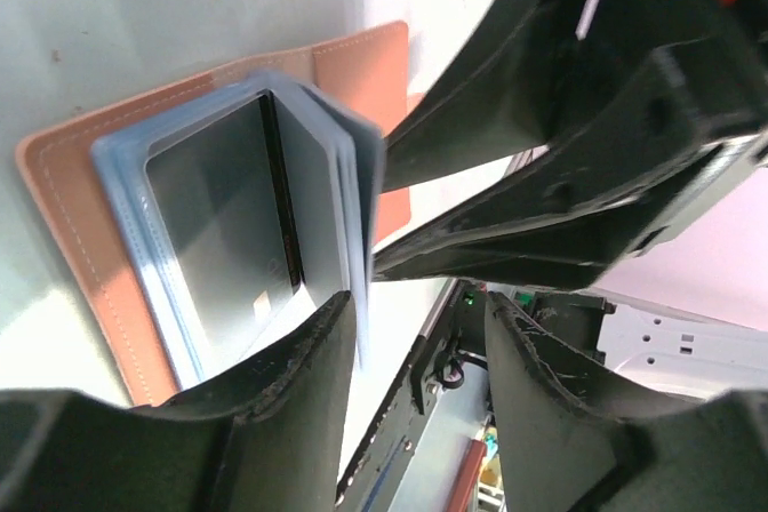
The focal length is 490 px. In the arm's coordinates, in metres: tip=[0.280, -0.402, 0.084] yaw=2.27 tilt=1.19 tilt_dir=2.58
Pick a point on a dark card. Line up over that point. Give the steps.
Dark card: pixel (223, 209)
Going straight down, the gripper lands at: (227, 247)
Gap right in the image ≈ 0.001 m
Gap up in the image ≈ 0.015 m
Image right, in the arm's axes = (cos(yaw), sin(yaw)) = (cos(2.27), sin(2.27)) = (-0.644, 0.765)
Image up, in the arm's axes = (-sin(yaw), cos(yaw)) = (-0.765, -0.644)
Move = gap right * image right + gap up * image up = 0.001 * (-0.644, 0.765) + 0.015 * (-0.765, -0.644) = (-0.012, -0.009) m
Goal = tip + move = (0.280, -0.402) + (-0.012, -0.009) = (0.268, -0.411) m
Length of the move = sqrt((-0.012)^2 + (-0.009)^2) = 0.015 m
Already lined up (within 0.02 m)? 0.015 < 0.02, so yes
